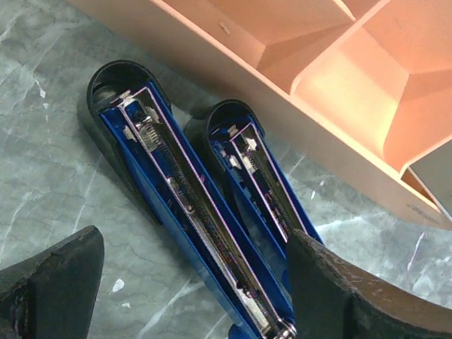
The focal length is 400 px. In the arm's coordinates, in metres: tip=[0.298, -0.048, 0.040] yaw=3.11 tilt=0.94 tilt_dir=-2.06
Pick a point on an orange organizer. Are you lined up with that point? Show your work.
Orange organizer: at (384, 59)
Where the gripper would land if lowered straight down: (179, 231)
Offset right in the image: about 0.111 m
Offset up in the image: about 0.080 m
Image right, in the arm's axes = (cos(yaw), sin(yaw)) = (cos(3.11), sin(3.11)) = (-1.000, 0.032)
Image up, in the arm's axes = (-sin(yaw), cos(yaw)) = (-0.032, -1.000)
Move = offset right * image right + offset up * image up = 0.111 * (-1.000, 0.032) + 0.080 * (-0.032, -1.000) = (-0.114, -0.076) m
Target = tip + move = (0.298, -0.048) + (-0.114, -0.076) = (0.184, -0.124) m
Length of the move = sqrt((-0.114)^2 + (-0.076)^2) = 0.137 m
Lined up (within 0.02 m)? 0.137 >= 0.02, so no
